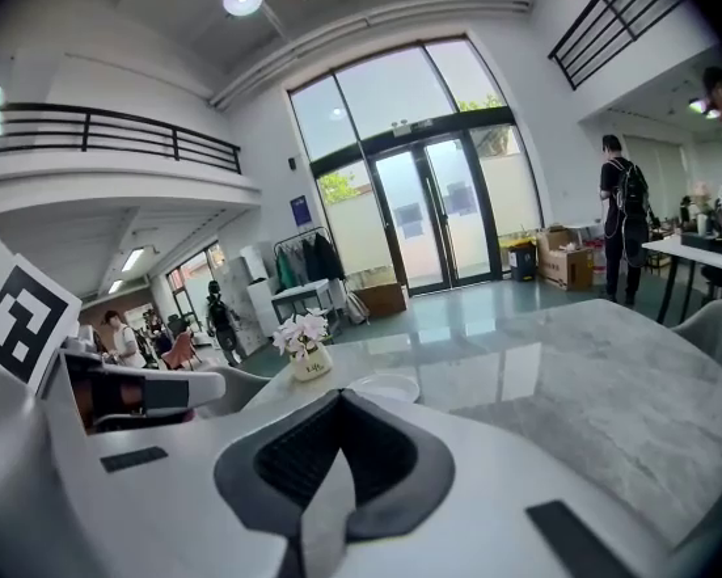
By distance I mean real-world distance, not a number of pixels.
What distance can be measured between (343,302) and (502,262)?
2620 mm

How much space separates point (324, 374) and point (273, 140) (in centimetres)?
386.1

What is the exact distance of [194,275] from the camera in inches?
167.91

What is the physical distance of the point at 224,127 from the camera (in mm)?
2638

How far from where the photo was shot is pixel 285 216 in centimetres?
308.5

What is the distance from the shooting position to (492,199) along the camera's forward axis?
2.680 metres

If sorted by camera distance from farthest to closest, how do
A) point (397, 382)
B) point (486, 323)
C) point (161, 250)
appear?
point (161, 250) → point (486, 323) → point (397, 382)

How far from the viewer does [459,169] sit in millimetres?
2680

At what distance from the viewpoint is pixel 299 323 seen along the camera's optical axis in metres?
0.516

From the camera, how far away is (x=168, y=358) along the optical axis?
267.0cm

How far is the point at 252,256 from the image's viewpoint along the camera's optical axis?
305.0cm

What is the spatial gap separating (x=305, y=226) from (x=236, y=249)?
5.335 feet

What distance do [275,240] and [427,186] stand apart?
2.652 meters

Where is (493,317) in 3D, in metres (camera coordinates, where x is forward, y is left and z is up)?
(1.950, -1.443, -0.303)

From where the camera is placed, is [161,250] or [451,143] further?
[161,250]

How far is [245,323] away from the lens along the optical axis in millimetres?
3304

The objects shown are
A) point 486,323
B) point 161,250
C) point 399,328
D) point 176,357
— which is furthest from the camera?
point 161,250

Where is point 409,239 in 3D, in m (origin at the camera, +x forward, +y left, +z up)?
(3.072, -0.772, 0.788)

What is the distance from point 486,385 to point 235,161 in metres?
4.319

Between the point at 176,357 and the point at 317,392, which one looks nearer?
the point at 317,392

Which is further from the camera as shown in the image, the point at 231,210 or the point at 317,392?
the point at 231,210

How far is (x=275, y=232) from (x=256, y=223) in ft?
1.568

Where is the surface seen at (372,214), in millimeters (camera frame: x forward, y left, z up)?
(3108, -200, 1210)
